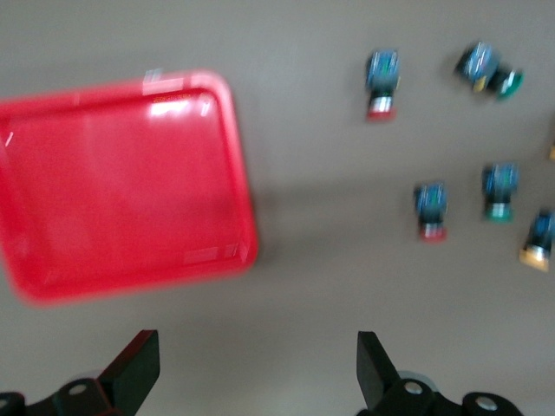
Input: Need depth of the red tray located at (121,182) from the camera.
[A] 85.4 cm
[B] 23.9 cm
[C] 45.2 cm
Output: [C] 45.2 cm
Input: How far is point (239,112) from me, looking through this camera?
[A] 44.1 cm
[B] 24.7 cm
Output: [A] 44.1 cm
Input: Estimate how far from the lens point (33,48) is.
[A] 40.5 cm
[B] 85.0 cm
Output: [A] 40.5 cm
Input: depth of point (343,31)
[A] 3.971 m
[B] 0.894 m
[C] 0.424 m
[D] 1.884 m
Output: [C] 0.424 m
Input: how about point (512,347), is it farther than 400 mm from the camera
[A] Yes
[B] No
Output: [A] Yes
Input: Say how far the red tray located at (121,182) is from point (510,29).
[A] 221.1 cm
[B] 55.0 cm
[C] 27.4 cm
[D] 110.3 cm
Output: [B] 55.0 cm
